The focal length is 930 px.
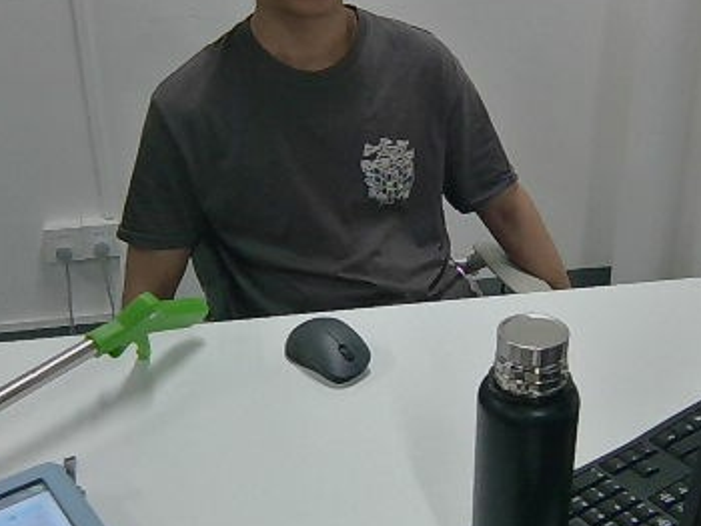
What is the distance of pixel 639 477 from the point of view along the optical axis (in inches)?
30.85

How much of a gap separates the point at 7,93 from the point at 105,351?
4.614 feet

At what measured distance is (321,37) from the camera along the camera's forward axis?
4.075 feet

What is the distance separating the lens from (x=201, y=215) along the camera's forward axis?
132.2 cm

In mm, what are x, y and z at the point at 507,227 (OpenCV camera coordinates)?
(244, -56, 1423)

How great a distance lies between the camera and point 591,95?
235.1 centimetres

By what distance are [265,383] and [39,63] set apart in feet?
4.614

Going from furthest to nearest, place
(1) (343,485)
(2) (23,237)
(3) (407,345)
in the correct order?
(2) (23,237)
(3) (407,345)
(1) (343,485)

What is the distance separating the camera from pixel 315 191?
130.2 cm

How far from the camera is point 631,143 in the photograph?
2.145 meters

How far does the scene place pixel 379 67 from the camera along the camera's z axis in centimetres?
129.2

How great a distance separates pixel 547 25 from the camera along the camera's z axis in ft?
7.432

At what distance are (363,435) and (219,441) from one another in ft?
0.442

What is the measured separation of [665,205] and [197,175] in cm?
132.9

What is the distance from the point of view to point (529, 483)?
621mm

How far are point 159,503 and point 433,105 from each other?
732 mm

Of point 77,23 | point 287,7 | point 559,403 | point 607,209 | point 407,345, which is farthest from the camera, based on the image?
point 607,209

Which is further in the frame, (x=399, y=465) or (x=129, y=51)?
(x=129, y=51)

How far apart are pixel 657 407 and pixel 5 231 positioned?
177.5 cm

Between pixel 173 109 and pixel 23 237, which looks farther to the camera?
pixel 23 237

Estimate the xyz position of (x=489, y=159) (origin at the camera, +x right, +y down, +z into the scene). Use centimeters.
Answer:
(21.0, -15.7, 138.5)

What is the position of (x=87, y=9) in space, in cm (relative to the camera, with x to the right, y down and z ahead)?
(-57.1, -55.5, 206.9)

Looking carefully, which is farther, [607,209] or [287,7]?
[607,209]
